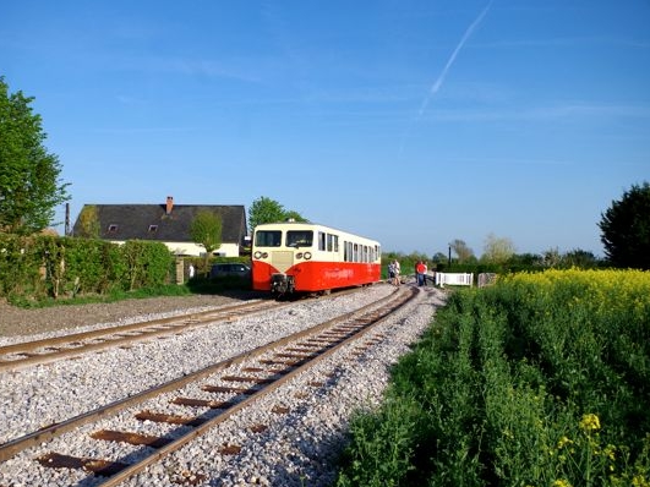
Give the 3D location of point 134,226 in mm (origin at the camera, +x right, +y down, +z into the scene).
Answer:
(-22984, -1979, 68078)

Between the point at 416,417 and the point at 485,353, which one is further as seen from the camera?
the point at 485,353

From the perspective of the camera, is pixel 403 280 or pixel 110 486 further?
pixel 403 280

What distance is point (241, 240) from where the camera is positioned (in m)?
68.3

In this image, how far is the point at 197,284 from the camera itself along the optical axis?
28.4 m

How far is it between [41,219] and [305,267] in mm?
20719

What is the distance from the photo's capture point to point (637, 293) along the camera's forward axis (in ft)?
42.6

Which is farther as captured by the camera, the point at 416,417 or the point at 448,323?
the point at 448,323

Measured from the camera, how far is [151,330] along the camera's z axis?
12.0 metres

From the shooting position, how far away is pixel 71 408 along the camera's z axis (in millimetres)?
6130

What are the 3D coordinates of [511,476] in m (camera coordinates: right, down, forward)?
(1.19, 1.50, 3.73)

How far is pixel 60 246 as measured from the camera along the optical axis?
62.5ft

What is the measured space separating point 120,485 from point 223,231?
213ft

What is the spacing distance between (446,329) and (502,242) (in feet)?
162

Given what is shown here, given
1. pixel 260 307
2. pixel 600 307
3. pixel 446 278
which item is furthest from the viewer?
pixel 446 278

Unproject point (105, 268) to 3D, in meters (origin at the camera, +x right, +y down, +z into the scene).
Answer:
(-8.41, 0.97, 21.66)

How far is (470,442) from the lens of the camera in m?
4.90

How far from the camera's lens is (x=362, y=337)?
12.4 meters

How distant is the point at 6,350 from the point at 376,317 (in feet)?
32.9

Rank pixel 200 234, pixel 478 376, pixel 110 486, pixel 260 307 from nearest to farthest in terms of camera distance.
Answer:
pixel 110 486, pixel 478 376, pixel 260 307, pixel 200 234

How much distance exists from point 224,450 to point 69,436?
4.77ft

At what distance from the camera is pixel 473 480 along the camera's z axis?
4059 mm

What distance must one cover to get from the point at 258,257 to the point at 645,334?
1453cm
